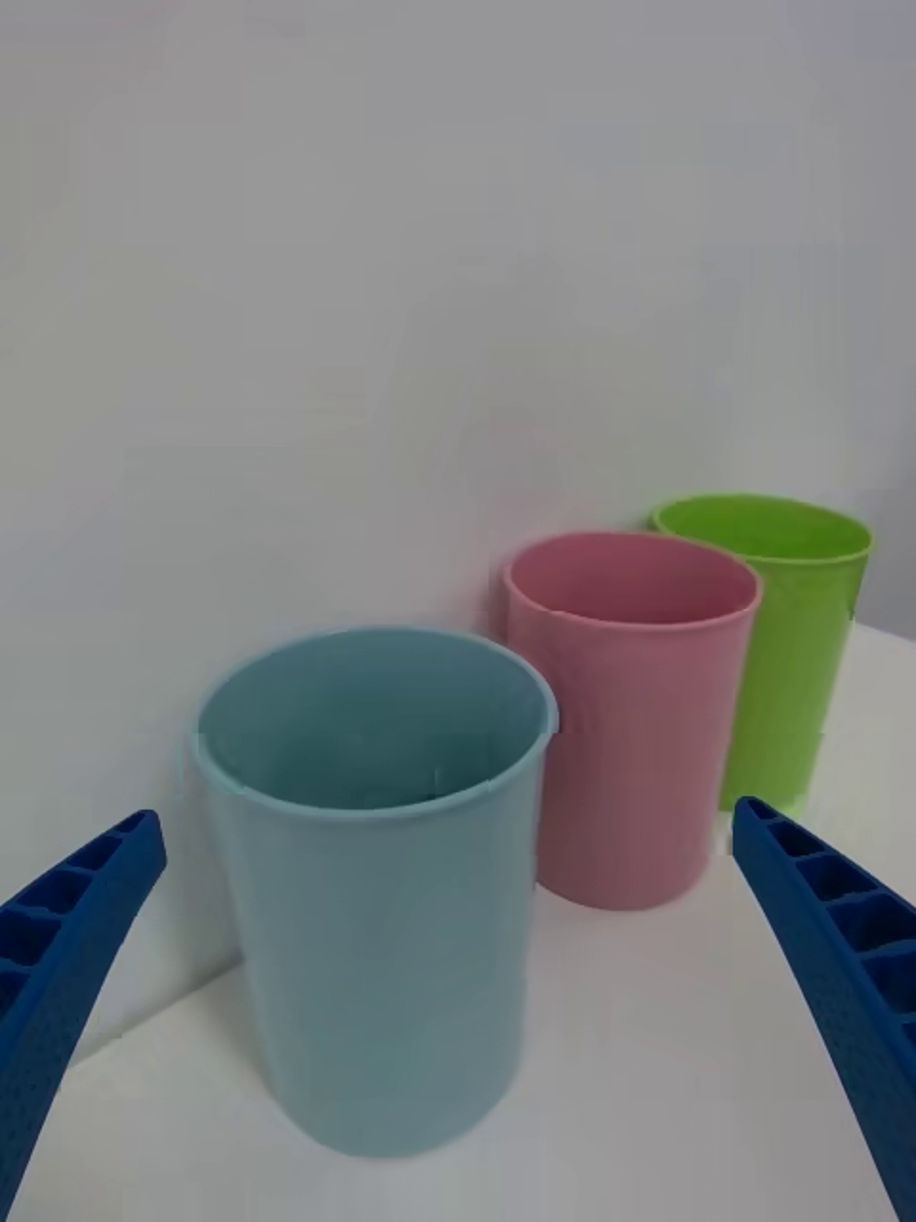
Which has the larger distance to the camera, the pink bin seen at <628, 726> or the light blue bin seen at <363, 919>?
The pink bin, it's more distant.

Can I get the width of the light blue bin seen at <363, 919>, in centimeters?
Close to 14.3 centimeters.

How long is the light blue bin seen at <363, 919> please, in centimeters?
It's about 26.6 centimeters long.

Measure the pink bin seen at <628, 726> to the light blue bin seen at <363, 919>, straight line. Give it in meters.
Looks like 0.218 meters.

